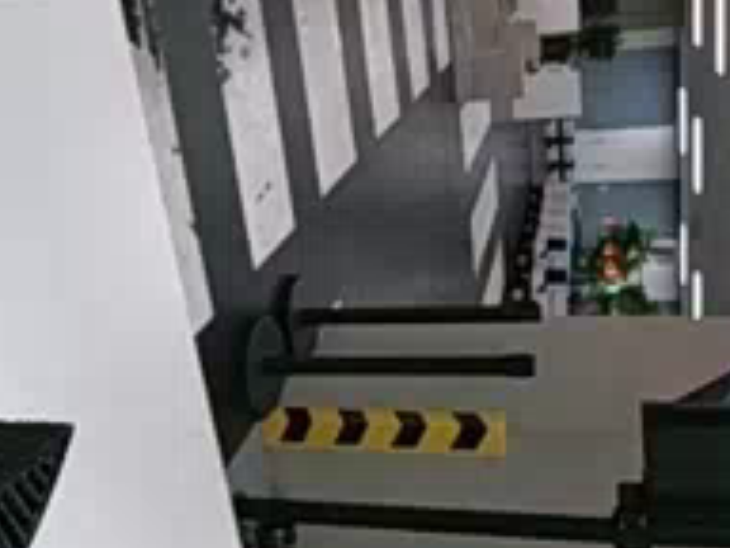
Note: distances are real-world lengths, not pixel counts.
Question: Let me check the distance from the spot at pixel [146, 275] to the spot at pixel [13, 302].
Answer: about 15.4cm

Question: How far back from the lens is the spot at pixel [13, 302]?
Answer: about 51.3cm

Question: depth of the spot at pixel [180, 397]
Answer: about 70.9cm

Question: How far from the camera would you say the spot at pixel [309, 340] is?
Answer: about 318.6cm

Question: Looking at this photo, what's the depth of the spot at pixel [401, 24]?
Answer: about 472.2cm

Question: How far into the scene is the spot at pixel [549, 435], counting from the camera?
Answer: about 255.5cm

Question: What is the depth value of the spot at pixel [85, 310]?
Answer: about 58.3cm

